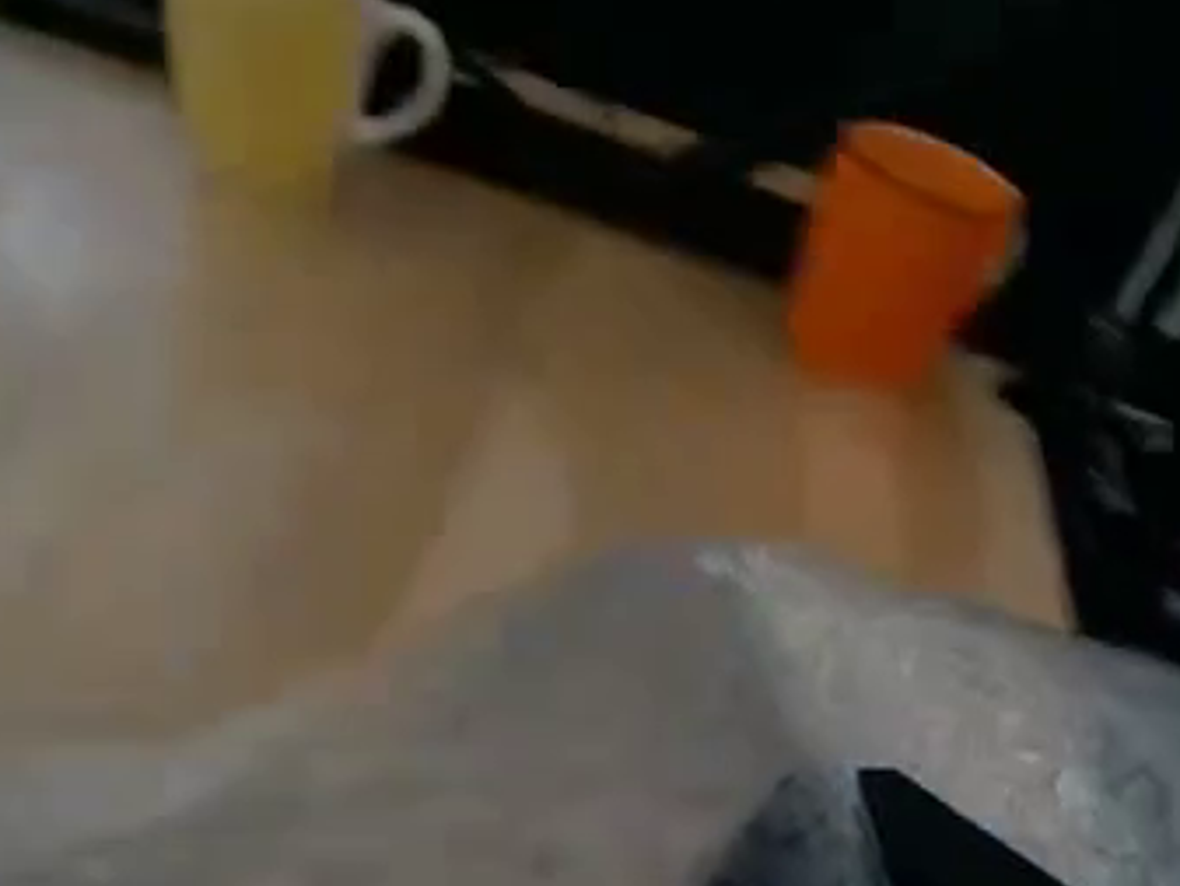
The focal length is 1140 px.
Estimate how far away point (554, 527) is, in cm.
41.2
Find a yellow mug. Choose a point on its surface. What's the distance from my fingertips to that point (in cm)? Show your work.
Where the fingertips would meet: pixel (839, 815), depth ~ 11.0 cm
Yellow mug: pixel (271, 33), depth ~ 47.1 cm
Forward = object depth - fingertip depth = 47.1 - 11.0 = 36.1 cm
Right of the fingertips ~ -20.4 cm
Down from the fingertips ~ -26.3 cm
Total distance = sqrt(forward**2 + right**2 + down**2) = sqrt(36.1**2 + (-20.4)**2 + (-26.3)**2) = 49.1 cm
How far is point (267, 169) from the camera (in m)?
0.517
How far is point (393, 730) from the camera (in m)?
0.325
